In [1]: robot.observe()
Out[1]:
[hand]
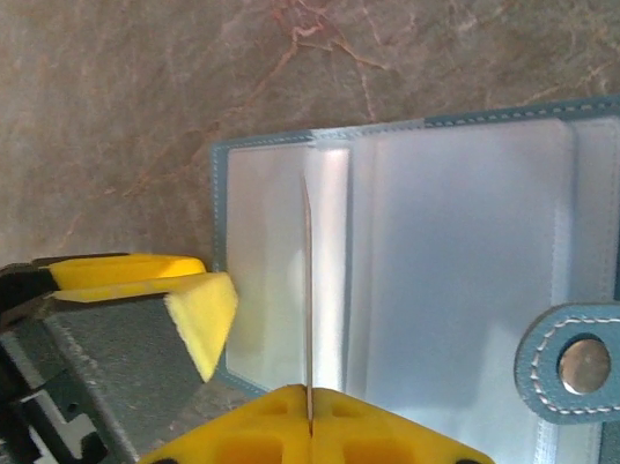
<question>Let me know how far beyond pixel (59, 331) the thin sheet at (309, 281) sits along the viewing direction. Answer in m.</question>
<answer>0.024 m.</answer>
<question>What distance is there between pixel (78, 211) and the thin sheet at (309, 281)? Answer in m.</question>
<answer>0.224 m.</answer>
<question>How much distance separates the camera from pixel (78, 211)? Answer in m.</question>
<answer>0.310 m.</answer>
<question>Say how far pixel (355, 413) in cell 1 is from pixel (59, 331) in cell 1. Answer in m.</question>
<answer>0.097 m.</answer>
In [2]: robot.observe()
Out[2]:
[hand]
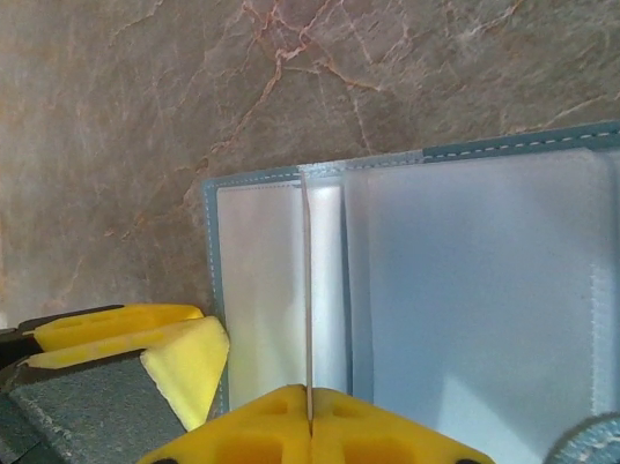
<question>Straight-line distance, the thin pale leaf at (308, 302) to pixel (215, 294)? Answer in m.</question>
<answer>0.062 m.</answer>
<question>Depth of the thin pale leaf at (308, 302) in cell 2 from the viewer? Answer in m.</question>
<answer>0.137 m.</answer>
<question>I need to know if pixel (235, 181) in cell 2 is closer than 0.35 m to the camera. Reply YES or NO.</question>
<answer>YES.</answer>
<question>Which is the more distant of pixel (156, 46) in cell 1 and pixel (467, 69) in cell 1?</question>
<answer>Pixel (156, 46) in cell 1.</answer>
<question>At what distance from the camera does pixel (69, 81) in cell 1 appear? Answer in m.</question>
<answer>0.312 m.</answer>
